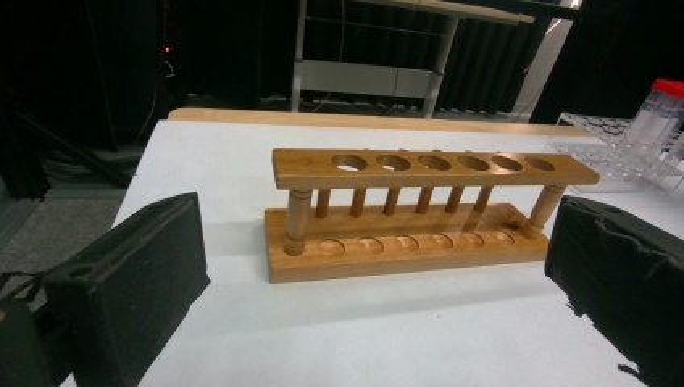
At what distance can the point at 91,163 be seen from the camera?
1.210 meters

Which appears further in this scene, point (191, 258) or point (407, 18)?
point (407, 18)

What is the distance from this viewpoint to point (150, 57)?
1220 millimetres

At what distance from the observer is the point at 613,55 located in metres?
1.273

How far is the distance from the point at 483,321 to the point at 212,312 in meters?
0.178

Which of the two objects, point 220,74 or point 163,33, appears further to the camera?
point 220,74

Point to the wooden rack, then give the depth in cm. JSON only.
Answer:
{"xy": [420, 212], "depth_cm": 30.6}

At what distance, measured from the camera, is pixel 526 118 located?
8.680 feet

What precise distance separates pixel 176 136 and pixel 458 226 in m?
0.313

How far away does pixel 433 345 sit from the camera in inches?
8.55

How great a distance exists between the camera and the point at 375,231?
27.7 cm

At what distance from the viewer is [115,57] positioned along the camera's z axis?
1176 millimetres

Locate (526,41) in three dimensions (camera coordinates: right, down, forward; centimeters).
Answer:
(128.1, -106.5, 241.5)

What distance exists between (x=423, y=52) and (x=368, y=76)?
63.8cm

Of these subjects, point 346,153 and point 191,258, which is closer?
point 191,258

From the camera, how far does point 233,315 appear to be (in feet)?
0.703

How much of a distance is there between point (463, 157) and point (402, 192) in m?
0.115

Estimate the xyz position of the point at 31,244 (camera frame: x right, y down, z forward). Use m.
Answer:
(-0.927, 0.149, 1.037)
